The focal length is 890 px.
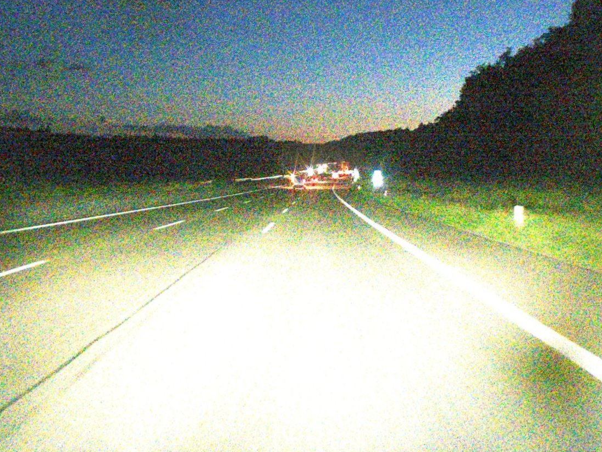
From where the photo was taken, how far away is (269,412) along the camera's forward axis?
6.19 m

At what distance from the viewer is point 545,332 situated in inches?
385

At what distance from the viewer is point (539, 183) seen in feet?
127

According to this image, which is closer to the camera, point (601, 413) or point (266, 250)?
point (601, 413)

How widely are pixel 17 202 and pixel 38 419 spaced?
25184mm

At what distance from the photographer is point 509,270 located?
17085mm

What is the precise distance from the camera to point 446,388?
6942 mm

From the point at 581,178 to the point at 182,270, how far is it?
20690 millimetres

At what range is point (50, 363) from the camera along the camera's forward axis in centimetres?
768

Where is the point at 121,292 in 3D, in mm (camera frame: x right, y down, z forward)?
(-2565, 901, 12833)

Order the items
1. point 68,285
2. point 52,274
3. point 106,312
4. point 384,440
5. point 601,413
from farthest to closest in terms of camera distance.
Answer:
point 52,274, point 68,285, point 106,312, point 601,413, point 384,440

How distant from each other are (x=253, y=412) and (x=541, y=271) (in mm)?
11812

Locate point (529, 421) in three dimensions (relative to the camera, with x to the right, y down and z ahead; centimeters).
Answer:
(155, 126, 604)

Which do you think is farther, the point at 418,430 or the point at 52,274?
the point at 52,274

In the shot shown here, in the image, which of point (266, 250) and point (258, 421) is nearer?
point (258, 421)

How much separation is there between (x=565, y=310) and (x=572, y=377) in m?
4.10

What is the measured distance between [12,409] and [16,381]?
806mm

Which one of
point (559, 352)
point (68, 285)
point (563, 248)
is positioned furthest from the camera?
point (563, 248)

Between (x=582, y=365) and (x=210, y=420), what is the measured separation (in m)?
3.70

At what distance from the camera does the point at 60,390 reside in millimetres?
6751

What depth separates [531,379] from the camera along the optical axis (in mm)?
7373

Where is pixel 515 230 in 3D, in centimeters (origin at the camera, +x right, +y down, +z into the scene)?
(622, 14, 2564)

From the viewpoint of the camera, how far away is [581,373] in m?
7.52
